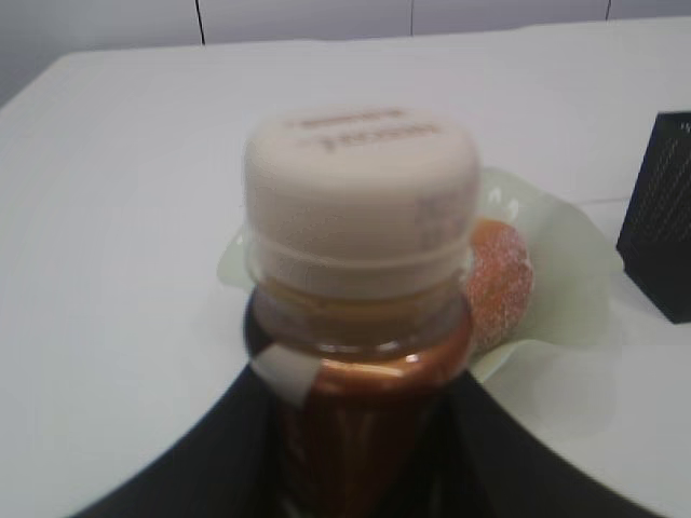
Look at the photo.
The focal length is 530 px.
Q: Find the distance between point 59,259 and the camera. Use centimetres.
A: 39.7 centimeters
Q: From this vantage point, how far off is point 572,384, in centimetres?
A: 28.2 centimeters
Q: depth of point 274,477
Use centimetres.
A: 8.7 centimeters
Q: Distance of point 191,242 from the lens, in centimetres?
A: 41.2 centimeters
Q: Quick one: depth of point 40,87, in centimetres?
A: 75.8 centimeters
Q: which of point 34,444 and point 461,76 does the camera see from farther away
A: point 461,76
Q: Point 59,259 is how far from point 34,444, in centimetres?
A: 17.1 centimeters
